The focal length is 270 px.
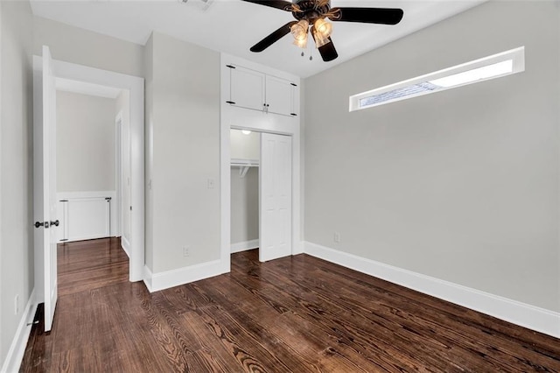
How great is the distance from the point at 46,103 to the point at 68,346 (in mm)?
1876

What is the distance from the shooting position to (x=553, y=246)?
2.18 meters

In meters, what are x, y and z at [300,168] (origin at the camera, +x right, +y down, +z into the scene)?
(0.34, -0.29, 4.45)

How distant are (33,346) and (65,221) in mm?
3696

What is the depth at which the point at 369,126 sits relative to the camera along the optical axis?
3.48m

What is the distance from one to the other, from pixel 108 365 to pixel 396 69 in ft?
12.6

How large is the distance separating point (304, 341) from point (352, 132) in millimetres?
2638

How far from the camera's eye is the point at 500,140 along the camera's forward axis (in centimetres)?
242

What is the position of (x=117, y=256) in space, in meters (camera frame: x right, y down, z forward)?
(-2.52, 1.09, 4.20)

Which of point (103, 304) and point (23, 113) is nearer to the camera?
point (23, 113)

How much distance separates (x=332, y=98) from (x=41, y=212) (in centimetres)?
369

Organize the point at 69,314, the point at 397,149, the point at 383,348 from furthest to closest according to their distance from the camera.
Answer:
the point at 397,149, the point at 69,314, the point at 383,348

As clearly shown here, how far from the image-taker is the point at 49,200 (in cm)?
223

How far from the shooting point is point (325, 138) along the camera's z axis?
4074mm

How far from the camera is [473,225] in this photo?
2.61 m

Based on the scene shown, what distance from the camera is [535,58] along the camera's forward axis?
2225mm

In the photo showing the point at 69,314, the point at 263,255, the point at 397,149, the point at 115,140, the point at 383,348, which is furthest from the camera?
the point at 115,140

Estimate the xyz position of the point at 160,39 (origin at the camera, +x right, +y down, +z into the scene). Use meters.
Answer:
(-1.34, -1.64, 3.03)

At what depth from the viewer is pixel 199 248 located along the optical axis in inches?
132

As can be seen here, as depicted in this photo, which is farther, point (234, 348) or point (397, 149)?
point (397, 149)

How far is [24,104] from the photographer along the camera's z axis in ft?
7.63

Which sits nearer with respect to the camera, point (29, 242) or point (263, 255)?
point (29, 242)

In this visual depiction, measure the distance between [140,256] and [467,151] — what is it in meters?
3.77
